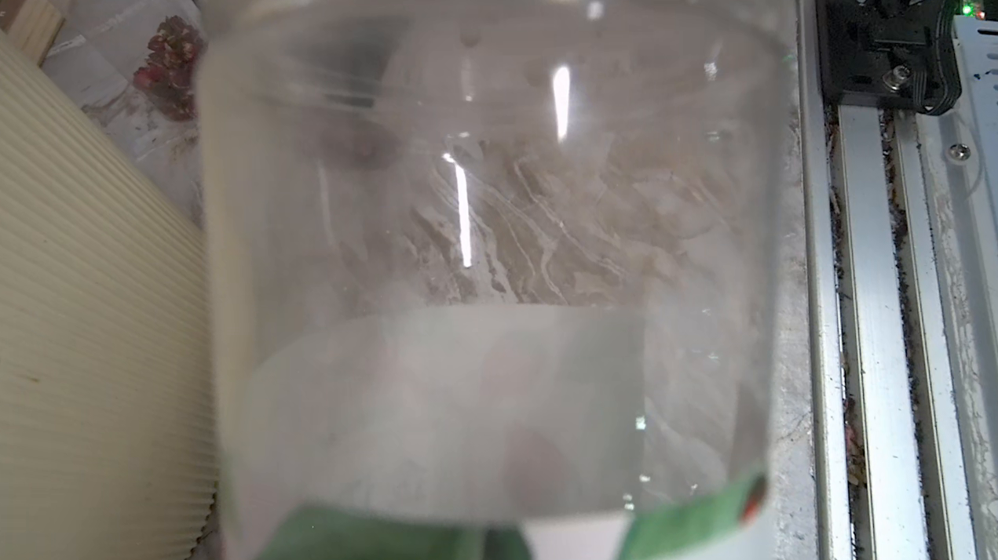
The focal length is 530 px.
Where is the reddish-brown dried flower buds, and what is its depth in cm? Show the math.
Location: (169, 51)
Endpoints: (162, 112), (173, 16)
Apparent size = sqrt((173 - 162)^2 + (112 - 16)^2) = 97 px
True size: about 5.7 cm
Distance = focal length * true size / apparent size = 530 * 5.7 / 97 = 31.1 cm
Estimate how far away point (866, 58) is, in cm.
32.5
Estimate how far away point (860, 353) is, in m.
0.264
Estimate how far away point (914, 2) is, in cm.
32.9
